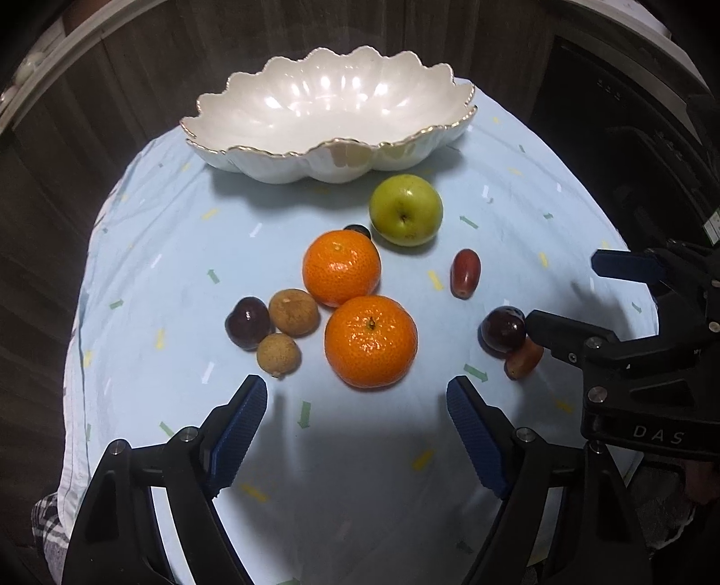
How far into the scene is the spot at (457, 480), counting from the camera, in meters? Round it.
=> 0.12 meters
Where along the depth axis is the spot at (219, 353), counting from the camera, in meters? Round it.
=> 0.16 meters
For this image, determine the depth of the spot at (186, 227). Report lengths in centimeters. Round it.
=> 20 centimeters
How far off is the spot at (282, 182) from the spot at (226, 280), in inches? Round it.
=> 3 inches
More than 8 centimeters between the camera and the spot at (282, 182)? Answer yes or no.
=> yes
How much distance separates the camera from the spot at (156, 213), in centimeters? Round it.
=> 21 centimeters
